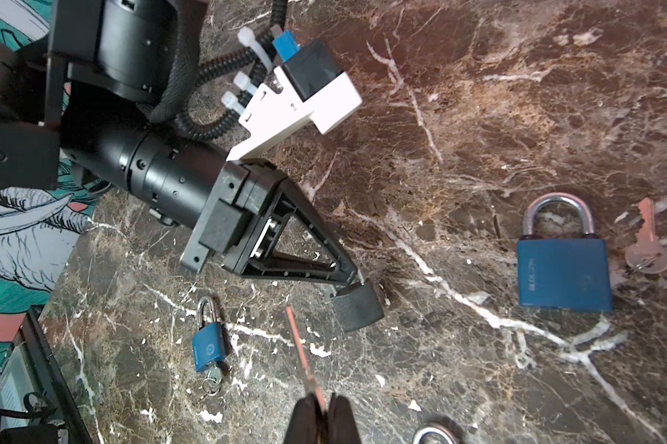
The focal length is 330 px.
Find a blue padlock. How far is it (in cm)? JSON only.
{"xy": [208, 344], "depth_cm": 33.2}
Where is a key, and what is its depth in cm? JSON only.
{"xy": [649, 258], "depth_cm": 18.5}
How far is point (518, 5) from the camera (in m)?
0.276
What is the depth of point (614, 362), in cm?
18.2
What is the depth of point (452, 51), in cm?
29.8
